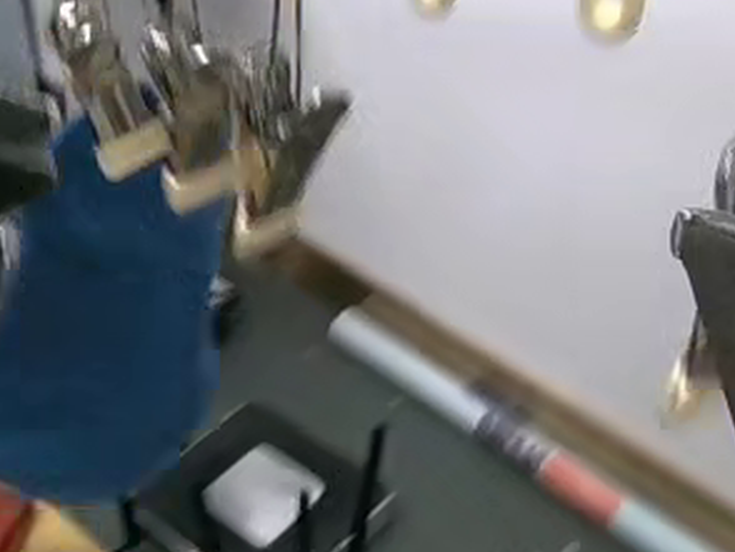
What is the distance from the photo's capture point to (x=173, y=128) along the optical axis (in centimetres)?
21.2

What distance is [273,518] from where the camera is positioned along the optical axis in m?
1.095

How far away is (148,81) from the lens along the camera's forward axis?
0.204m

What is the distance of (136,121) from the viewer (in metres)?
0.207

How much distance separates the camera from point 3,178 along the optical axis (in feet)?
0.603

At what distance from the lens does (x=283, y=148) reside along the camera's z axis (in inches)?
9.39

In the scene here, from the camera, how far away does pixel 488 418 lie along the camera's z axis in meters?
1.286

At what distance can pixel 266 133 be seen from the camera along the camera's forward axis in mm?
232

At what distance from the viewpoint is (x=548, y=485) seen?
1.254m
